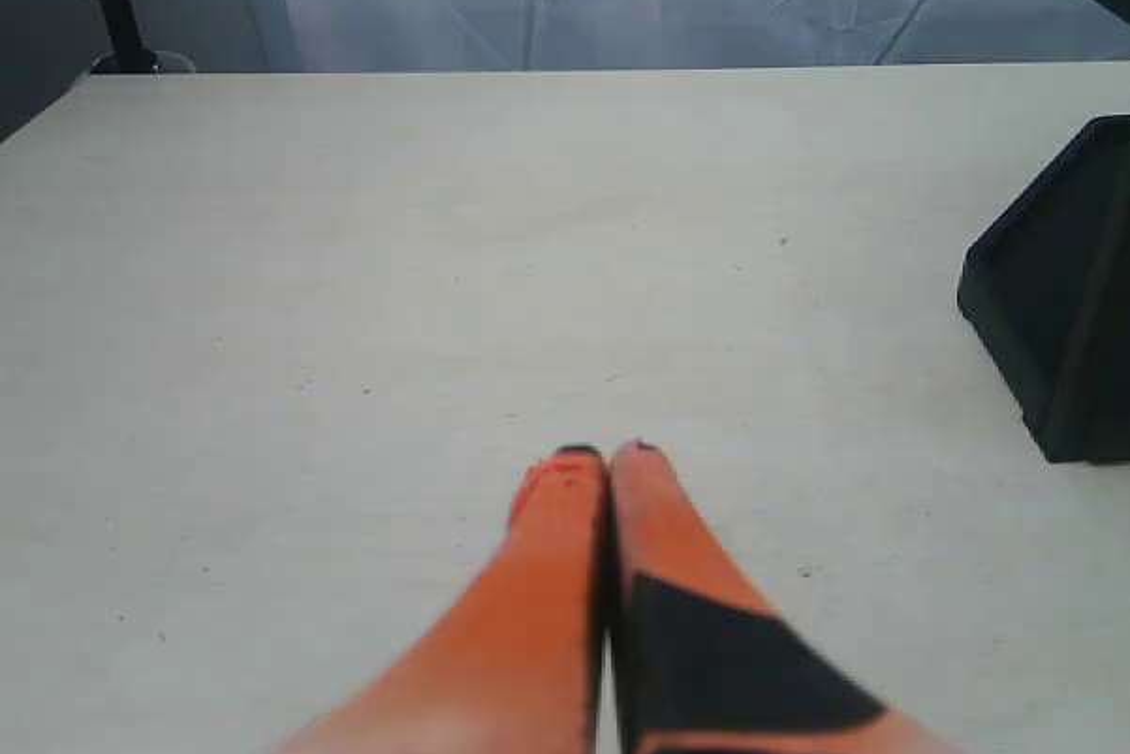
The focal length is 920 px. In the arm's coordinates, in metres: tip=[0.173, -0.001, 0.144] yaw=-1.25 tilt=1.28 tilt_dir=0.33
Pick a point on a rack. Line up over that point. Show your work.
Rack: at (1110, 251)
Going straight down, the gripper lands: below the picture
Gap right in the picture ≈ 0.169 m
Gap up in the picture ≈ 0.178 m
Picture right, in the arm's axes = (cos(yaw), sin(yaw)) = (cos(-1.25), sin(-1.25)) = (0.315, -0.949)
Picture up, in the arm's axes = (-sin(yaw), cos(yaw)) = (0.949, 0.315)
Move = gap right * picture right + gap up * picture up = 0.169 * (0.315, -0.949) + 0.178 * (0.949, 0.315) = (0.222, -0.104) m
Target = tip + move = (0.173, -0.001) + (0.222, -0.104) = (0.395, -0.105) m
Distance to move = sqrt(0.222^2 + (-0.104)^2) = 0.245 m
Lined up before moving (within 0.02 m)? 0.245 >= 0.02, so no
